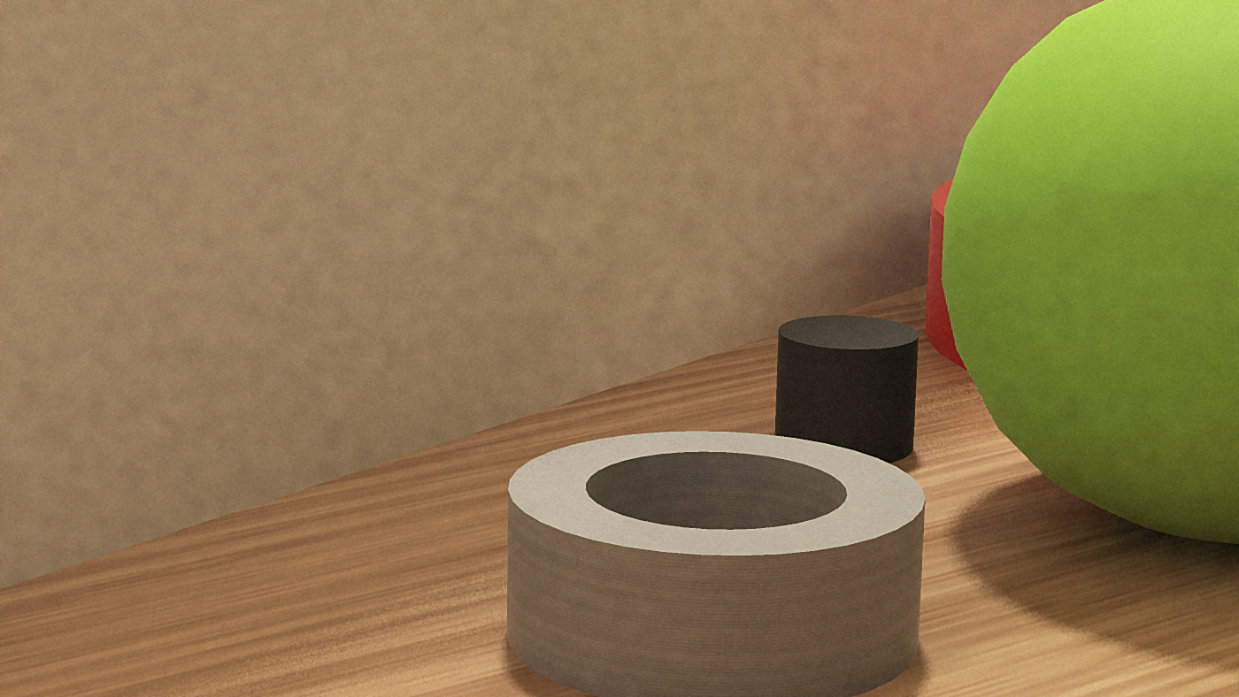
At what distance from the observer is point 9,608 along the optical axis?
13.73 inches

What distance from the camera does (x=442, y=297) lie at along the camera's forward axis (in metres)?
0.417

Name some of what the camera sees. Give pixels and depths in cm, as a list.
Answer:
- cap [848,384]: 41.2 cm

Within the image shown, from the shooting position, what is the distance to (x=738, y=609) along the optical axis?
0.316 m

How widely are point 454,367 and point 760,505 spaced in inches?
3.24

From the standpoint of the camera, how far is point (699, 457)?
0.354m

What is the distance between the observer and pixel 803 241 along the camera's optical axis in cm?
49.6

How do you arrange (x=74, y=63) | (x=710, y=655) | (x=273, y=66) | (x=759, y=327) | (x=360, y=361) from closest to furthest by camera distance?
(x=710, y=655) → (x=74, y=63) → (x=273, y=66) → (x=360, y=361) → (x=759, y=327)

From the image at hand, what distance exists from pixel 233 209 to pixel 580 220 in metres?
0.079

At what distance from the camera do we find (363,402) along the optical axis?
16.01 inches

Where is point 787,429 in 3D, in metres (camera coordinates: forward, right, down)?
(0.419, 0.025, 0.012)

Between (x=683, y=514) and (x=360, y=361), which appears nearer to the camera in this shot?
(x=683, y=514)

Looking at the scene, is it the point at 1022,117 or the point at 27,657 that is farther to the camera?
the point at 1022,117

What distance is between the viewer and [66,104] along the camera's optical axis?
351 mm

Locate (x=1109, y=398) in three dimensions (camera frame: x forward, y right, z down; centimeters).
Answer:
(35.4, 6.3, 0.6)

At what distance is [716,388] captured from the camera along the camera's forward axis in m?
0.457

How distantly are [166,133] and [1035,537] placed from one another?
131mm

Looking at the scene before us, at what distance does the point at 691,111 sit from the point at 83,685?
175 millimetres
